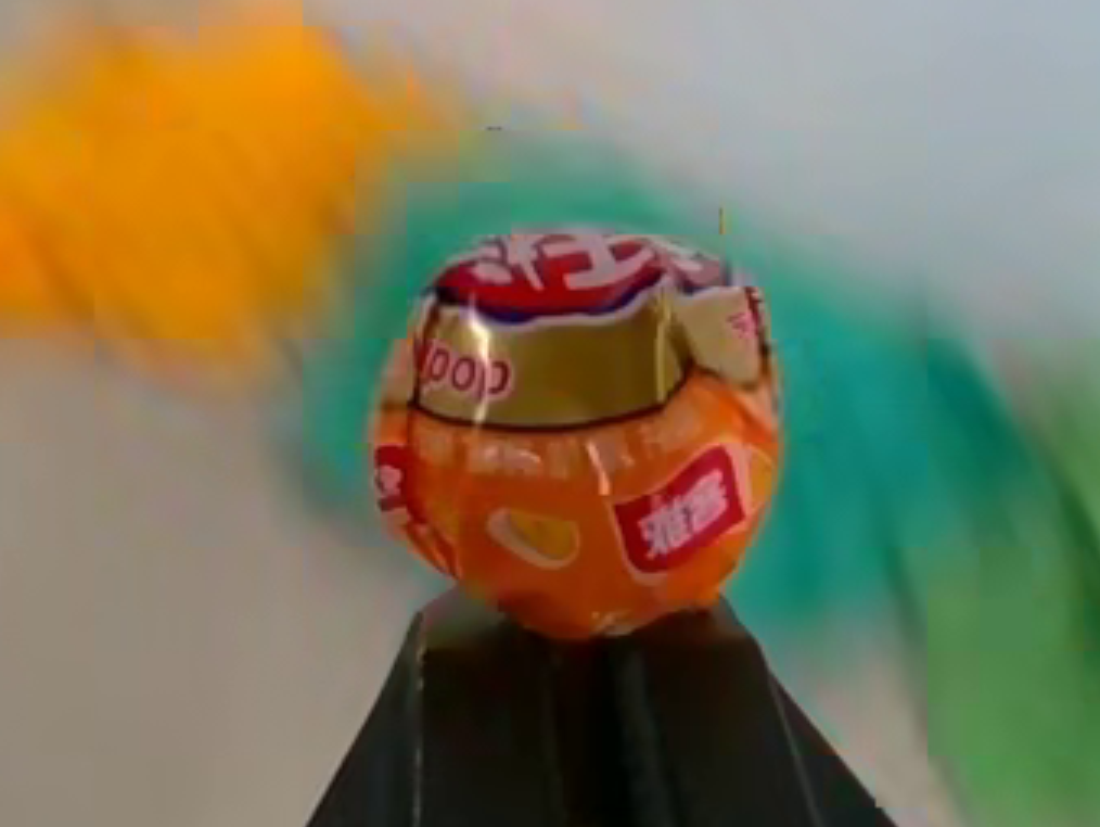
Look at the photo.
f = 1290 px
Operator: the orange lollipop how wide
Robot: From the image, the width of the orange lollipop is estimated at 1.0 in.
